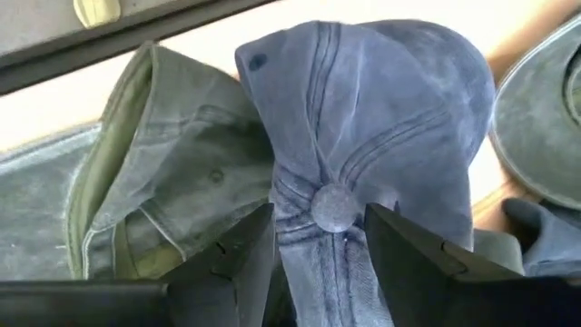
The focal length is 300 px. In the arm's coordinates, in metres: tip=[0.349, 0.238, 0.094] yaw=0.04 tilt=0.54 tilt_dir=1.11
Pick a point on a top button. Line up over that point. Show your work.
Top button: at (334, 208)
Spot straight below the gripper: (314, 212)
Offset right in the image ≈ 0.008 m
Offset up in the image ≈ 0.002 m
Image right, in the arm's axes = (cos(yaw), sin(yaw)) = (cos(0.04), sin(0.04)) = (0.999, 0.040)
Image up, in the arm's axes = (-sin(yaw), cos(yaw)) = (-0.040, 0.999)
Move = offset right * image right + offset up * image up = 0.008 * (0.999, 0.040) + 0.002 * (-0.040, 0.999) = (0.008, 0.002) m
New position = tip + move = (0.349, 0.238) + (0.008, 0.002) = (0.357, 0.240) m
Length of the move = sqrt(0.008^2 + 0.002^2) = 0.008 m
Already lined up (within 0.02 m)? 0.008 < 0.02, so yes
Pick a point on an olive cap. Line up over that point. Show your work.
Olive cap: at (163, 182)
Spot straight below the gripper: (314, 212)
Offset right in the image ≈ -0.067 m
Offset up in the image ≈ 0.015 m
Image right, in the arm's axes = (cos(yaw), sin(yaw)) = (cos(0.04), sin(0.04)) = (0.999, 0.040)
Image up, in the arm's axes = (-sin(yaw), cos(yaw)) = (-0.040, 0.999)
Move = offset right * image right + offset up * image up = -0.067 * (0.999, 0.040) + 0.015 * (-0.040, 0.999) = (-0.068, 0.012) m
New position = tip + move = (0.349, 0.238) + (-0.068, 0.012) = (0.281, 0.250) m
Length of the move = sqrt((-0.068)^2 + 0.012^2) = 0.069 m
Already lined up (within 0.02 m)? 0.069 >= 0.02, so no
